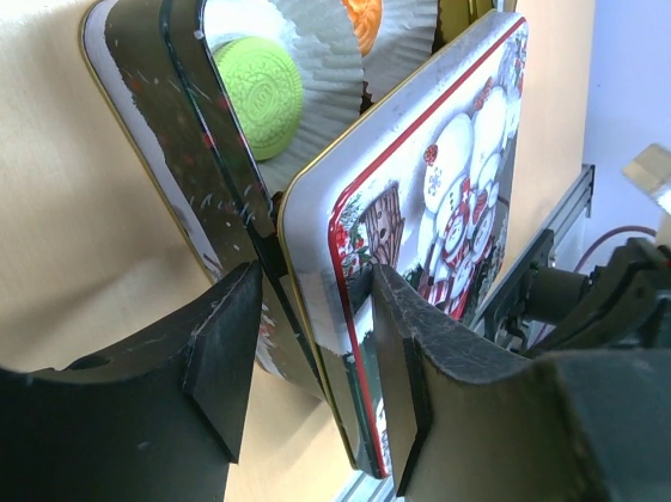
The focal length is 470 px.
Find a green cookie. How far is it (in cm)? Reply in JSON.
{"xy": [260, 74], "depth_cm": 15.4}
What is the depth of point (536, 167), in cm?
50.2
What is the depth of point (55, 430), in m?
0.046
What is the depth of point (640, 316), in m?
0.243
